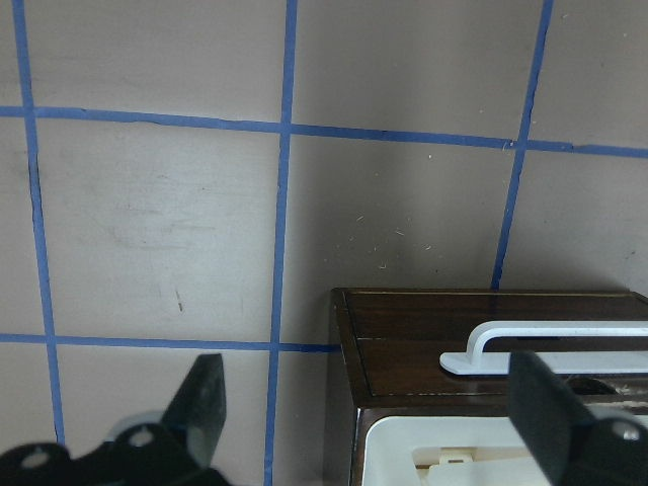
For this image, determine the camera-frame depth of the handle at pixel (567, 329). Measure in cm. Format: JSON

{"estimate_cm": 37.1}

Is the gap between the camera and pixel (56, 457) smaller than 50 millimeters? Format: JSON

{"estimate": false}

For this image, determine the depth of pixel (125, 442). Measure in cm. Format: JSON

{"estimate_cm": 9.6}

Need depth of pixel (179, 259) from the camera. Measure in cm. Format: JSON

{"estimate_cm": 47.8}

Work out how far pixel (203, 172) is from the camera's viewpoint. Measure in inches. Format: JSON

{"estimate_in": 18.0}

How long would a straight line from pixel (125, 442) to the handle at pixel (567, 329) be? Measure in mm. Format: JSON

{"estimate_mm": 358}

